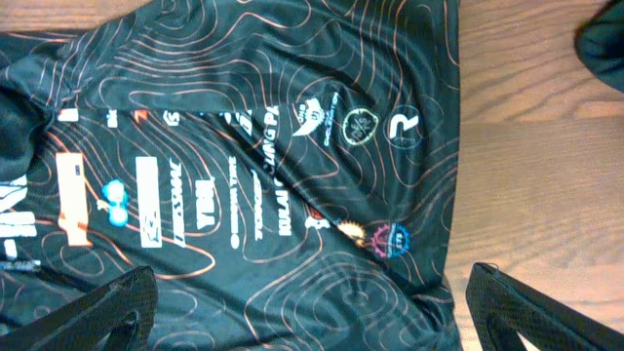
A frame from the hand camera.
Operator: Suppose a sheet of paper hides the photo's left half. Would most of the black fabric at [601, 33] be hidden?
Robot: No.
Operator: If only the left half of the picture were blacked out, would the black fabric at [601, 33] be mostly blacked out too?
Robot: No.
